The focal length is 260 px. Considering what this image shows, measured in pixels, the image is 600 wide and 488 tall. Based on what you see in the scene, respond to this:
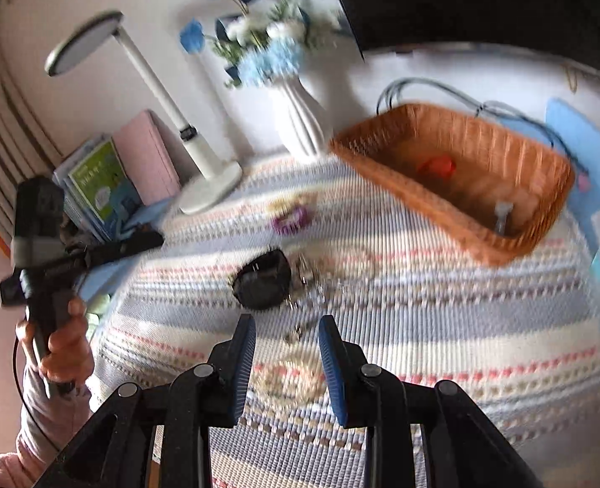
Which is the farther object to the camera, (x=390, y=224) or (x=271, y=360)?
(x=390, y=224)

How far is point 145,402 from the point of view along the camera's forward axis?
0.057 m

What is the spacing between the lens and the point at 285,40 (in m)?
0.283

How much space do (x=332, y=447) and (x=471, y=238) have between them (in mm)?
191

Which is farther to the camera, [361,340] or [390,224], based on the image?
[390,224]

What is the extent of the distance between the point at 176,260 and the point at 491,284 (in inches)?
17.55

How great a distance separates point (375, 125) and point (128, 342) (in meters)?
0.503

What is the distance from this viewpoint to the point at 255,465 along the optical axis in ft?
0.506

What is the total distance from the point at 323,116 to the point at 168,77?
0.374 metres

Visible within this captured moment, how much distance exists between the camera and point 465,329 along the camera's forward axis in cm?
17.5

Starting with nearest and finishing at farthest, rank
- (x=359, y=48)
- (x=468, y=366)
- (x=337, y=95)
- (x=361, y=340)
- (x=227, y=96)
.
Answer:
(x=468, y=366) → (x=361, y=340) → (x=359, y=48) → (x=337, y=95) → (x=227, y=96)

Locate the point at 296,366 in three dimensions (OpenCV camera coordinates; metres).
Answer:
(-0.003, 0.109, 0.213)

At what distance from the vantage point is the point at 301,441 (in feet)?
0.532

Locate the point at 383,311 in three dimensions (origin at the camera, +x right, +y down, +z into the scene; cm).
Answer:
(7.6, 6.0, 22.1)

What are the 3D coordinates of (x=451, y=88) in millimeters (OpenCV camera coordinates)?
(291, -299, 361)

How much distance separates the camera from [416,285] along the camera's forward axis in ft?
0.730

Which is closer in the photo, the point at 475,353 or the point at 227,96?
the point at 475,353

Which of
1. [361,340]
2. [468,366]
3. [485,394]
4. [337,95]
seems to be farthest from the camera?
[337,95]

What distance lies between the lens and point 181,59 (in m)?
0.406

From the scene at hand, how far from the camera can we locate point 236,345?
89mm

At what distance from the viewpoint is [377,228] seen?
11.42 inches

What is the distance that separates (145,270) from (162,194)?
0.300 metres

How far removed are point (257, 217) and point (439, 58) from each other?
44.5 centimetres
